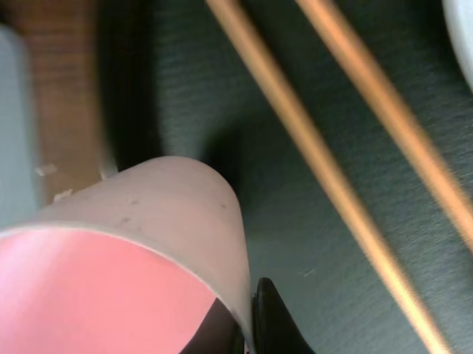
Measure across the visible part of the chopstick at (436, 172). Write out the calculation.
True span ≈ 1.0 cm
Endpoints: (423, 181), (446, 166)
Span in the image = √((446 − 423)² + (181 − 166)²) = 27 px
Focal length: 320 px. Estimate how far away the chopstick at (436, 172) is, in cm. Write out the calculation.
Distance = focal length × true span ÷ span in the image = 320 × 1.0 ÷ 27 = 11.9 cm
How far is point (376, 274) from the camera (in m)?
0.148
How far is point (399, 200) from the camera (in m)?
0.135
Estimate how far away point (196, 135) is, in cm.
15.7
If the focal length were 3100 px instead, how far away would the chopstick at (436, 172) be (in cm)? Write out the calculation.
Distance = focal length × true span ÷ span in the image = 3100 × 1.0 ÷ 27 = 114.8 cm
